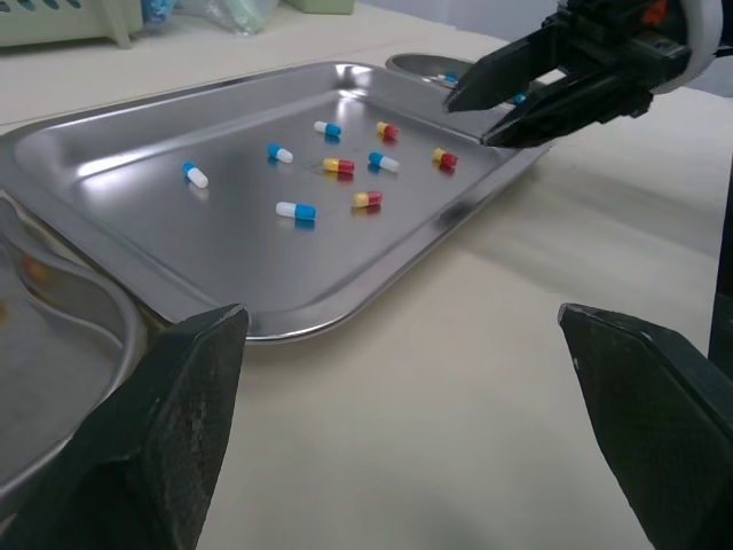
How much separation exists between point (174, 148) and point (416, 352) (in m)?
0.206

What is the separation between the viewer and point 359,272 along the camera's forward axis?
0.210m

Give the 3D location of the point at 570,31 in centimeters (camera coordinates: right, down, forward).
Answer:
(10.1, -12.2, 22.4)

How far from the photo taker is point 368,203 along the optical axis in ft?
0.831

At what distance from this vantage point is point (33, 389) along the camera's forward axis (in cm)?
14.0

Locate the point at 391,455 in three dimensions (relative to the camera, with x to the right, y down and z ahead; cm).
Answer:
(0.7, 5.7, 14.2)

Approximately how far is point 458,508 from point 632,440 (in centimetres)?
7.1

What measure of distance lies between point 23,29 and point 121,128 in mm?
208

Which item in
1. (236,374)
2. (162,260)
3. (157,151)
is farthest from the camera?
(157,151)

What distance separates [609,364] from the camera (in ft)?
0.267

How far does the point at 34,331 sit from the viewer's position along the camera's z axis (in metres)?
0.156

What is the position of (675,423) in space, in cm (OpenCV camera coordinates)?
(4.5, 2.2, 6.6)

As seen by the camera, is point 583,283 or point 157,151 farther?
point 157,151

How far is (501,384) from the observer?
0.170 meters

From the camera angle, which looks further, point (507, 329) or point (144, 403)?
point (507, 329)

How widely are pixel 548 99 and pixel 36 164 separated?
0.244 metres

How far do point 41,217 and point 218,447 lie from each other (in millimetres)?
147

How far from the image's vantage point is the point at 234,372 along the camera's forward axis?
93mm

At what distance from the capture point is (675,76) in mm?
196

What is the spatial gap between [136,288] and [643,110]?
232 mm

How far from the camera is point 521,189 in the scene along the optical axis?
0.981 feet

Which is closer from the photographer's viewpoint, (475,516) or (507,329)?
(475,516)

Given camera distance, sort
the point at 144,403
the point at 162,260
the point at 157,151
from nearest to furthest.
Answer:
the point at 144,403
the point at 162,260
the point at 157,151
